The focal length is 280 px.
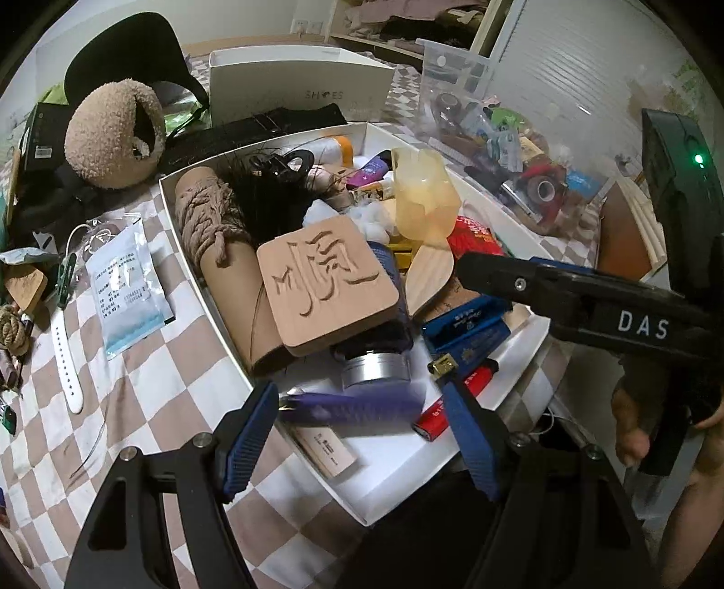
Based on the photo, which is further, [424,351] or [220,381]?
[424,351]

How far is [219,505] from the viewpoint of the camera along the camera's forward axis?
4.8cm

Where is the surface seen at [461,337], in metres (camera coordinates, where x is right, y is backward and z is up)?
(0.070, -0.187, -0.030)

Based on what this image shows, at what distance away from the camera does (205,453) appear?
6.3 centimetres

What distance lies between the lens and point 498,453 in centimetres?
6.5

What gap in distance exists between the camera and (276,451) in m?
0.141

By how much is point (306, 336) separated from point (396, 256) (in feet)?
0.356

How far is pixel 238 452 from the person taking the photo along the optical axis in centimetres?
6.8

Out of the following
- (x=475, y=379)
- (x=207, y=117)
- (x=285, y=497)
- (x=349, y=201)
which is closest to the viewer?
(x=285, y=497)

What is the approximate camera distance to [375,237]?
21.6 cm

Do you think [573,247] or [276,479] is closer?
[276,479]

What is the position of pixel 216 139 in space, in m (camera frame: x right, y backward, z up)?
(-0.188, -0.289, 0.206)

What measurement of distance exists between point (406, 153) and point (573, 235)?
328 millimetres

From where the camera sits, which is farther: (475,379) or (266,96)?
(266,96)

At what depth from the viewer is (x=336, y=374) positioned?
0.586ft

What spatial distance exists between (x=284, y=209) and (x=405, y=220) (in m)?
0.096

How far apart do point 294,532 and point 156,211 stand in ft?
1.037

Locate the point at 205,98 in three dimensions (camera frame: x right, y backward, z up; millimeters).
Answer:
(-224, -284, 289)

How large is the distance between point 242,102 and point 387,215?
314 mm

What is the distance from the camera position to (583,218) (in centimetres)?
41.0

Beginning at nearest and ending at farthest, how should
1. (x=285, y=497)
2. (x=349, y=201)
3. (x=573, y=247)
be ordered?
1. (x=285, y=497)
2. (x=349, y=201)
3. (x=573, y=247)

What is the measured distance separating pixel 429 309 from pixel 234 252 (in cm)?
14.3

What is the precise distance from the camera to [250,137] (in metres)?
0.305
